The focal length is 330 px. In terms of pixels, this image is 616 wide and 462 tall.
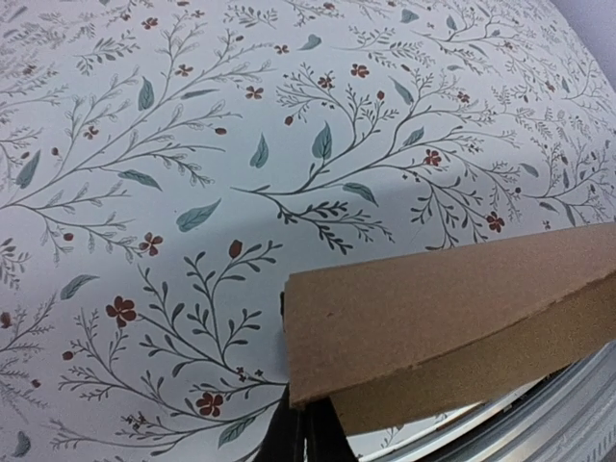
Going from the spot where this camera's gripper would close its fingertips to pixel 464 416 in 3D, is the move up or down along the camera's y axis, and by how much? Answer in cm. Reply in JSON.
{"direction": "down", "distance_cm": 9.4}

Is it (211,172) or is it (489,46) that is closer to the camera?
(211,172)

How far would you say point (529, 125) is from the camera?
0.28m

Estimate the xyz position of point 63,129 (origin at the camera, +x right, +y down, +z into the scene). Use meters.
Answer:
(-0.188, -0.075, 0.200)

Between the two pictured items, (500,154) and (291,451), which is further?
(500,154)

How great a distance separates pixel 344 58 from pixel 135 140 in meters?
0.18

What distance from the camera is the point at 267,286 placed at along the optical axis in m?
0.19

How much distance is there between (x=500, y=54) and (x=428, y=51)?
0.392 feet

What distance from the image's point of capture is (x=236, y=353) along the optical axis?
180 millimetres

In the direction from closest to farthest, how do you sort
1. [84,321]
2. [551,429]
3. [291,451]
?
[291,451]
[84,321]
[551,429]

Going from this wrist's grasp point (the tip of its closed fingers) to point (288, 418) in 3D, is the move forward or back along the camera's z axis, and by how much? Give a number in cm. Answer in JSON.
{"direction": "back", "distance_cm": 2.3}

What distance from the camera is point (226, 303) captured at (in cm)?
18.8

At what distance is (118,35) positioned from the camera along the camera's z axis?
0.23 metres

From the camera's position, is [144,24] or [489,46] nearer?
[144,24]

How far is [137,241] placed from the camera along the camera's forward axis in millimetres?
189

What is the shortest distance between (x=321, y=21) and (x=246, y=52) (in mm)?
84

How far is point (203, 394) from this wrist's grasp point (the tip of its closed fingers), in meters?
0.11

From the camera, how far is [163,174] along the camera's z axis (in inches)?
8.00

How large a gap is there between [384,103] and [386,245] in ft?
0.39

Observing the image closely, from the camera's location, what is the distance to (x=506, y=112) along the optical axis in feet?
0.91

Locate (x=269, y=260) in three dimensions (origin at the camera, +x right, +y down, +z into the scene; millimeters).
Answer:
(-22, 21, 199)

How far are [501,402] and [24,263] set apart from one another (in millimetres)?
375

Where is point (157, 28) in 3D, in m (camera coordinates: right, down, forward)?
(-0.133, -0.179, 0.240)

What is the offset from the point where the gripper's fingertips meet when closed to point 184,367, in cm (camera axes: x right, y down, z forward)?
(-7.1, 3.0, 8.0)

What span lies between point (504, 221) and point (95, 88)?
35.4 centimetres

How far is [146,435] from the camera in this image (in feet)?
0.51

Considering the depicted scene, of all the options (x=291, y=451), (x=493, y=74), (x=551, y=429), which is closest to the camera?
(x=291, y=451)
